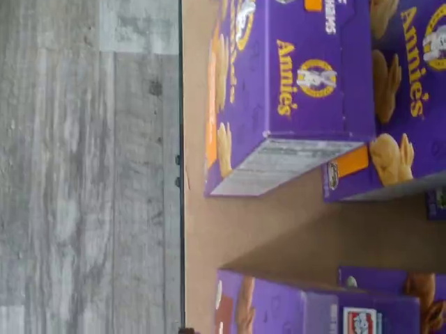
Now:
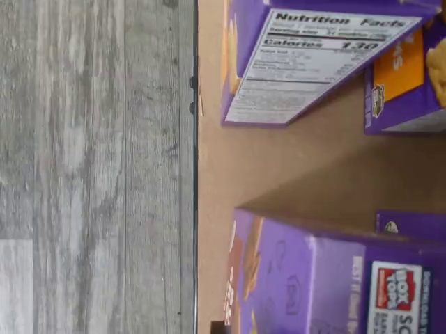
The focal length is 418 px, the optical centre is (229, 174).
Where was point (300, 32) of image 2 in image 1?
[284, 148]
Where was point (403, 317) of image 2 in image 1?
out of view
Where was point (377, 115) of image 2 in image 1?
[333, 188]
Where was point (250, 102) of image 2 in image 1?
[235, 182]
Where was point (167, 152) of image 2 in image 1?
[152, 219]
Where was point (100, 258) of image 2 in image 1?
[89, 321]
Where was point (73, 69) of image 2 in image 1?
[67, 147]
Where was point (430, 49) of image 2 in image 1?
[371, 142]
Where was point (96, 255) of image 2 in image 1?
[85, 318]
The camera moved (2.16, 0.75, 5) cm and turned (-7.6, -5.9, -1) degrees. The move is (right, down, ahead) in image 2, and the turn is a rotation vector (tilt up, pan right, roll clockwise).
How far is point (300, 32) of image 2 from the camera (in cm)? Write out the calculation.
Same point in image 1: (284, 148)
Lens distortion: small
Corrected for the turn = (284, 148) rotated by (7.6, 5.9, 1) degrees = (331, 92)
Disparity in y = 92 - 32 = 60 px
Pixels from centre = 92 - 174 = -82 px
Depth = (focal length * move down - pixels from centre * move ahead) / disparity = (418 * 0.75 - (-82) * 5) / 60 = (313.5 - (-410)) / 60 = 723.5 / 60 = 12.1 cm
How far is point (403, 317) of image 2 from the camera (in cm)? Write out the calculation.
Same point in image 1: out of view, so can't triangulate
Depth by eye ~ 10.2 cm
